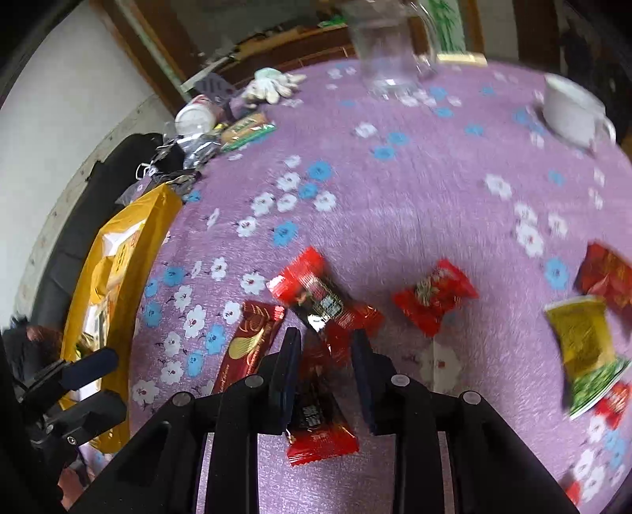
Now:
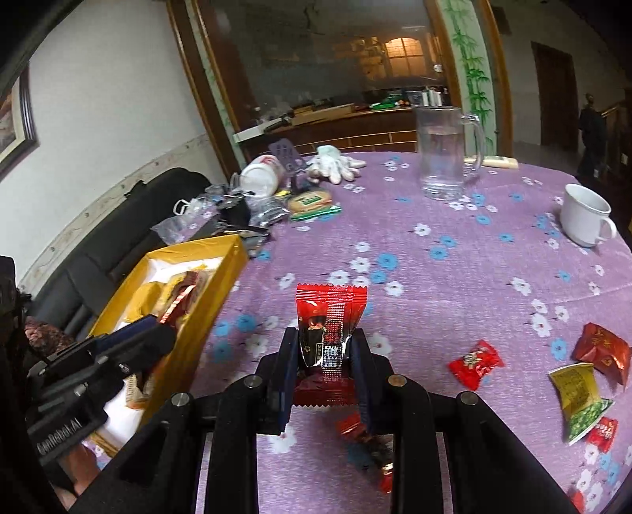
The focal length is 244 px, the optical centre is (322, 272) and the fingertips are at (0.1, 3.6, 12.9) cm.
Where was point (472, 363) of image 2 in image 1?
[429, 293]
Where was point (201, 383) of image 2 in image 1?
[137, 352]
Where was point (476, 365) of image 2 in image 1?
[435, 296]
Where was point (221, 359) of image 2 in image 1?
[153, 321]
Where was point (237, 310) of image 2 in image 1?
[164, 264]
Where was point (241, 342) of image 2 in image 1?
[170, 298]
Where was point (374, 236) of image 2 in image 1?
[307, 147]
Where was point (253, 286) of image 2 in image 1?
[180, 232]
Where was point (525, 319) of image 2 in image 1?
[506, 230]
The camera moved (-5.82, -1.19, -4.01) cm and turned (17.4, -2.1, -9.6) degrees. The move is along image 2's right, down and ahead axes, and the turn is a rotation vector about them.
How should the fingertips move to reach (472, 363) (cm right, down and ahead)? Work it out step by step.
Match in image 1: (429, 293)
Lens distortion: too large to triangulate
Estimated depth ≈ 14.6 cm
Right of the camera ≈ 11.2 cm
Down from the camera ≈ 6.8 cm
Offset = (right, down, depth) - fingertips = (11.2, 6.8, 14.6) - (0.1, 3.6, 12.9) = (11.1, 3.2, 1.7) cm
Is that point where the fingertips would close? no
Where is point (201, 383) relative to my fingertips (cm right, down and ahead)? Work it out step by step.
Match in image 1: (137, 352)
Lens distortion: too large to triangulate
Estimated depth ≈ 17.6 cm
Right of the camera ≈ -10.5 cm
Down from the camera ≈ 9.7 cm
Offset = (right, down, depth) - fingertips = (-10.5, 9.7, 17.6) - (0.1, 3.6, 12.9) = (-10.6, 6.1, 4.7) cm
Is that point where the fingertips would close? no
